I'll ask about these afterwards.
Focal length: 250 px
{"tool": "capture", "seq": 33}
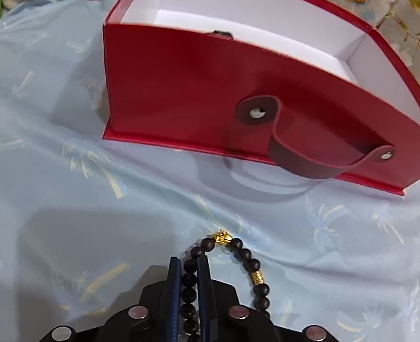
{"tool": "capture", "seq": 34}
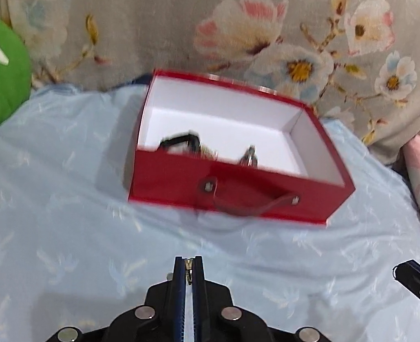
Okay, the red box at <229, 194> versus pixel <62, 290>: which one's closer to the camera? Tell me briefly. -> The closer one is pixel <62, 290>.
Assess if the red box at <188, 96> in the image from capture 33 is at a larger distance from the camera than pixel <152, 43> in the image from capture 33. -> yes
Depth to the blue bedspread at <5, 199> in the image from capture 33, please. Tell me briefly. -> Estimated at 11.9 cm.
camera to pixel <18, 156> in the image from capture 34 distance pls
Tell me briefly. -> Depth: 31.8 cm.
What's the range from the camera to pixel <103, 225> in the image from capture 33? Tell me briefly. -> Looks like 13.1 cm.
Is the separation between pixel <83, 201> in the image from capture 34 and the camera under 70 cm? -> yes
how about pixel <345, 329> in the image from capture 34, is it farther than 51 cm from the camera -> no
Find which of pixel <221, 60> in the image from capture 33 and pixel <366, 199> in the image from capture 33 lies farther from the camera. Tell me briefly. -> My answer is pixel <366, 199> in the image from capture 33.
